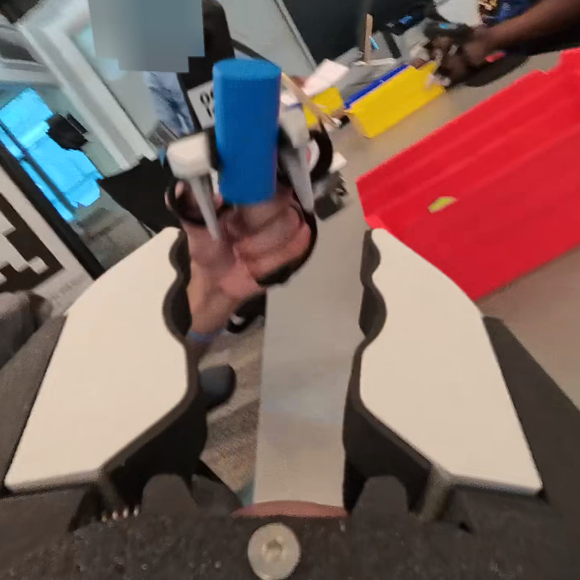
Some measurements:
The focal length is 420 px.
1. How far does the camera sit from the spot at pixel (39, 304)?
~475mm.
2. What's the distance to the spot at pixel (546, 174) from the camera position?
~326mm.
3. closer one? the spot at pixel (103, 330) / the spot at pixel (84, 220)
The spot at pixel (103, 330).
